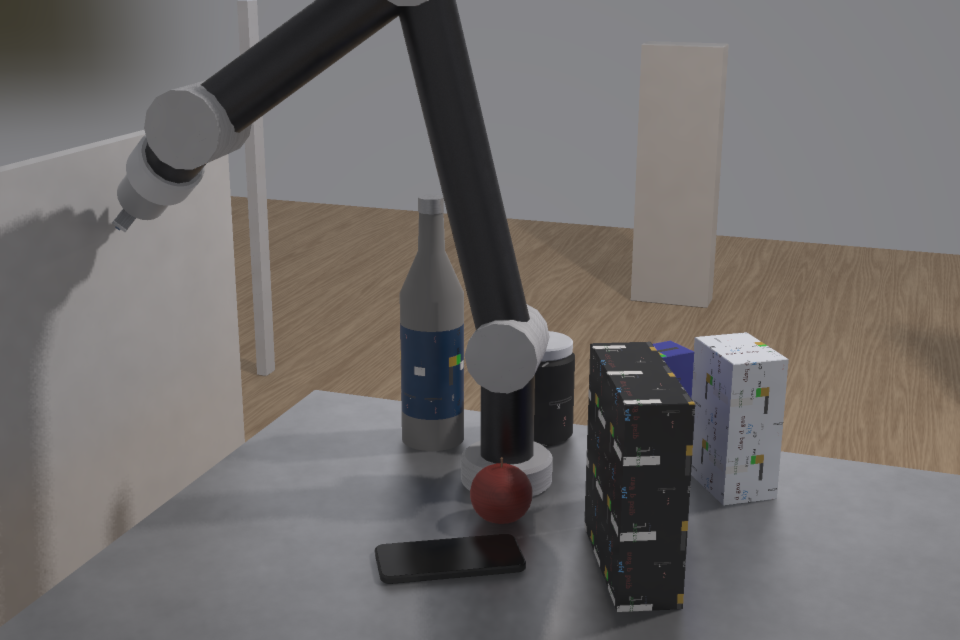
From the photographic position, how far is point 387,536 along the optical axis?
1270mm

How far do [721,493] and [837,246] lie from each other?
4539 millimetres

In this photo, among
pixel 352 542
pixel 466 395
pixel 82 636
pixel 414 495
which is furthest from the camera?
pixel 466 395

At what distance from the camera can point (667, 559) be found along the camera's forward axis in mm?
1118

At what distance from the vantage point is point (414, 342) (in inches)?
56.74

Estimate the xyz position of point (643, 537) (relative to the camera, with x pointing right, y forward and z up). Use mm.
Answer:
(147, 1109, -195)

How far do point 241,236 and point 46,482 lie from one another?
14.828 ft

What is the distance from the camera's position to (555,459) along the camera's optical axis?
57.29 inches

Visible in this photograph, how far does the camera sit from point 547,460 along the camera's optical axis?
1369mm

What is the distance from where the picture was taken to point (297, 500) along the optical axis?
53.08 inches

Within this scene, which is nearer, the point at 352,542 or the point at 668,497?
the point at 668,497

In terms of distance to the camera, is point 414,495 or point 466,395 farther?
point 466,395

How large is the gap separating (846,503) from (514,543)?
0.38 metres

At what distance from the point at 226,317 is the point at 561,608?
2.375 ft

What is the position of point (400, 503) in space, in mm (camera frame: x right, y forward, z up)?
(-86, 1342, -199)

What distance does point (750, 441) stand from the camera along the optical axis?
132.4cm

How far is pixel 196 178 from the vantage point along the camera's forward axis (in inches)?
51.00
